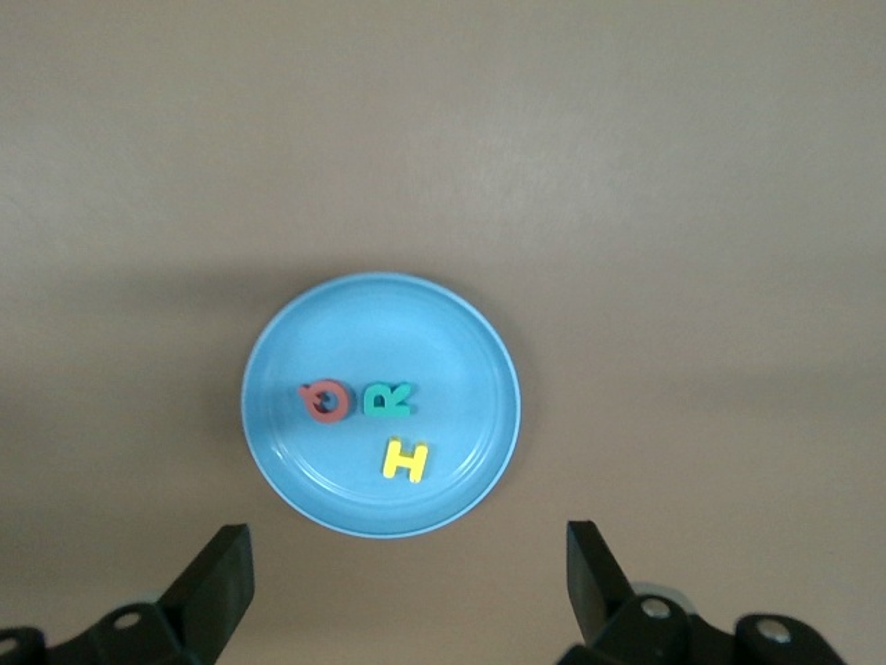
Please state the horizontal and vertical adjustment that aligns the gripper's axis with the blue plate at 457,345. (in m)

You'd move 0.021 metres to the right and 0.026 metres up.

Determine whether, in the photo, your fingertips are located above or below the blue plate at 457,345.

The fingertips appear below the blue plate at 457,345 in the photo.

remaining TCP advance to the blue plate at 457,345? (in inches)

9.0 inches or so.

